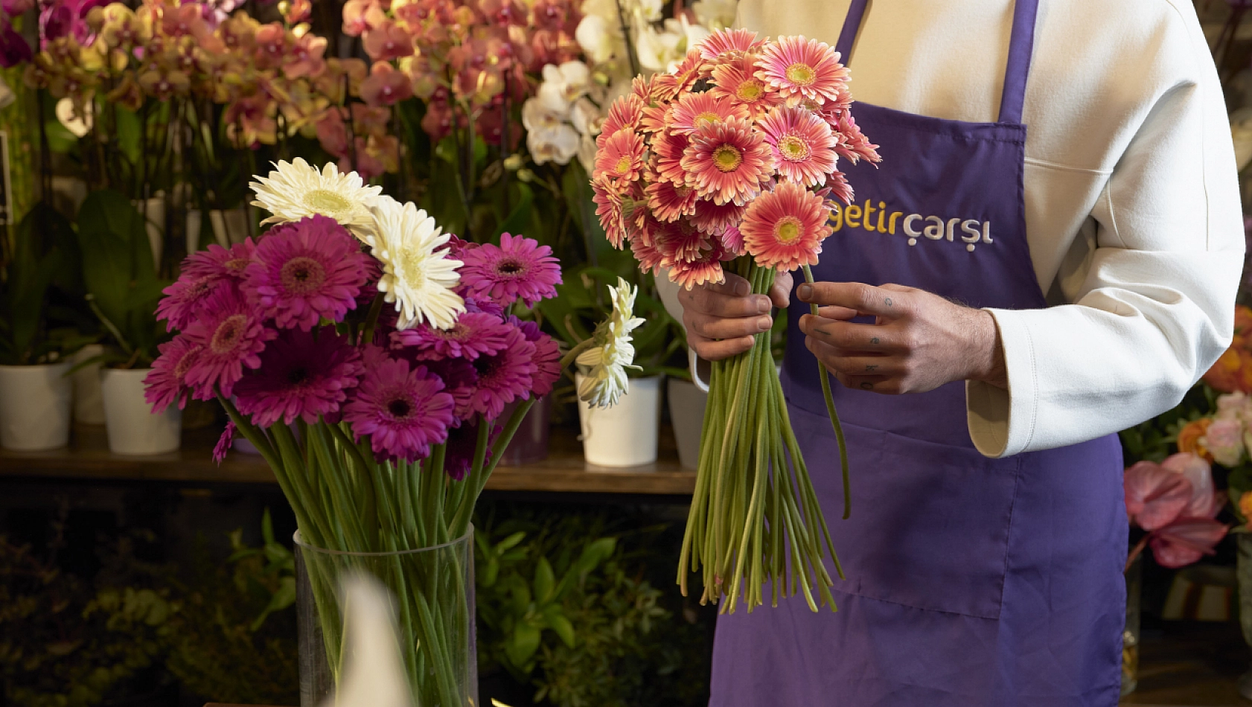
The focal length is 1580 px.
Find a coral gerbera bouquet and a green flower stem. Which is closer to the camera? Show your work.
Coral gerbera bouquet: at (758, 225), depth ≈ 118.4 cm
Green flower stem: at (834, 416), depth ≈ 134.8 cm
Comparison: 118.4 < 134.8
Answer: coral gerbera bouquet
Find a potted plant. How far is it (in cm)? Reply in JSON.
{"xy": [126, 321], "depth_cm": 230.3}
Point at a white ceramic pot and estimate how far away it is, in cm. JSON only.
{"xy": [622, 426], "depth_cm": 214.5}
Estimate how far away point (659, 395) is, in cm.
218.7
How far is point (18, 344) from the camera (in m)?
2.291
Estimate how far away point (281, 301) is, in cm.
102.8
